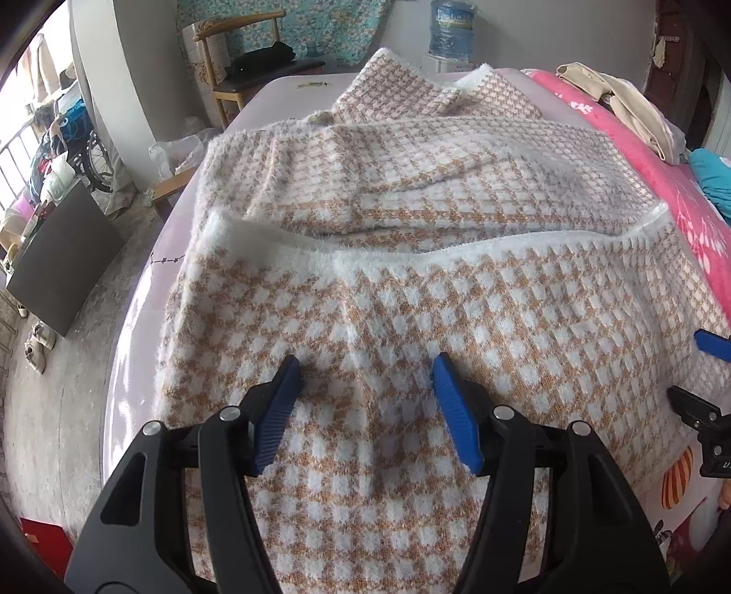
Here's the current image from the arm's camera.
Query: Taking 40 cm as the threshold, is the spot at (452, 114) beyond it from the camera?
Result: no
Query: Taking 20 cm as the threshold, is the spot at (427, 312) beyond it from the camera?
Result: no
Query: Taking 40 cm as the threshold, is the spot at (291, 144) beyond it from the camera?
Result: no
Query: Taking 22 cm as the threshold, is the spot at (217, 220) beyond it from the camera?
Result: no
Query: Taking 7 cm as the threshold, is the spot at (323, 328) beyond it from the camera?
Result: yes
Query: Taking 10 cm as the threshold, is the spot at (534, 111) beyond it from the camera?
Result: yes
